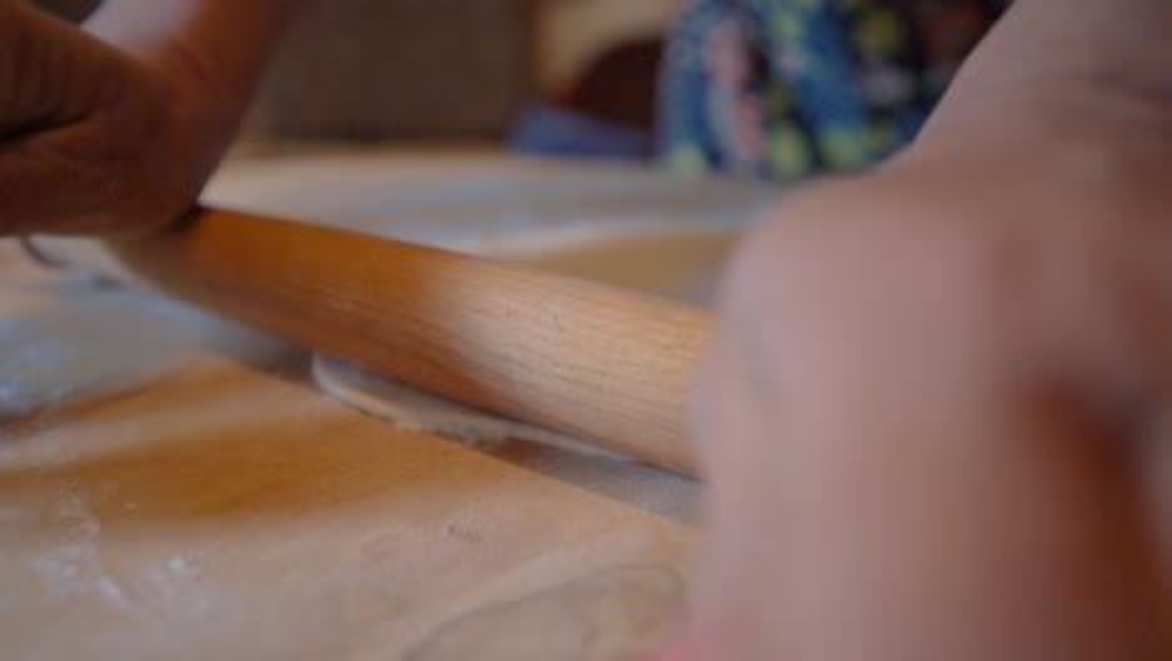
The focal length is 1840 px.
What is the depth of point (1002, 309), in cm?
39.9
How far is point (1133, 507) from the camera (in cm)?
40.8
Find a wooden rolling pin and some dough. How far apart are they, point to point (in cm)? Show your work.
Wooden rolling pin: pixel (436, 321), depth ≈ 59.3 cm
Dough: pixel (431, 409), depth ≈ 61.4 cm
Offset in the image plane ≈ 2.9 cm
Depth offset = 61.4 - 59.3 = 2.1 cm
Straight-line distance = √(offset in the image plane² + depth offset²) = √(2.9² + 2.1²) = 3.6 cm
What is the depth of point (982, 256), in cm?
40.3
